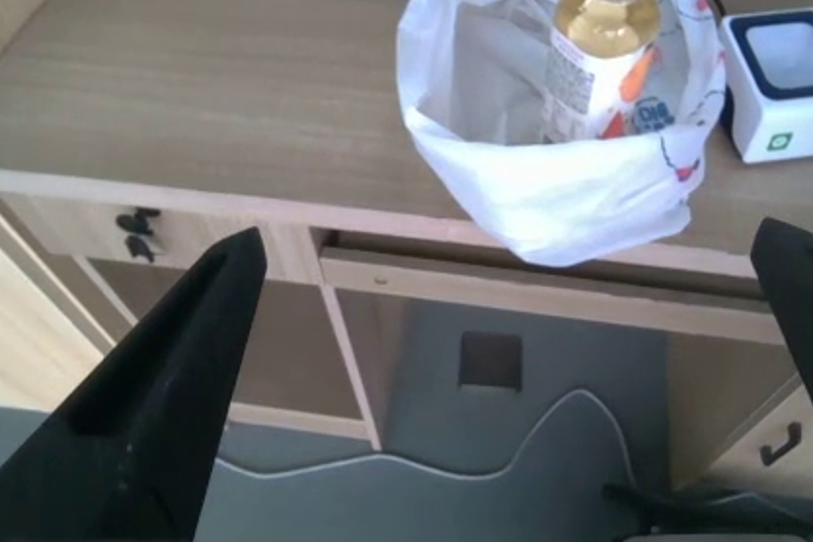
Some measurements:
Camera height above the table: 15.0in
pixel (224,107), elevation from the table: 0.0in
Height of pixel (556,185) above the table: 3.2in
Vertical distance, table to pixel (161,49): 0.0in
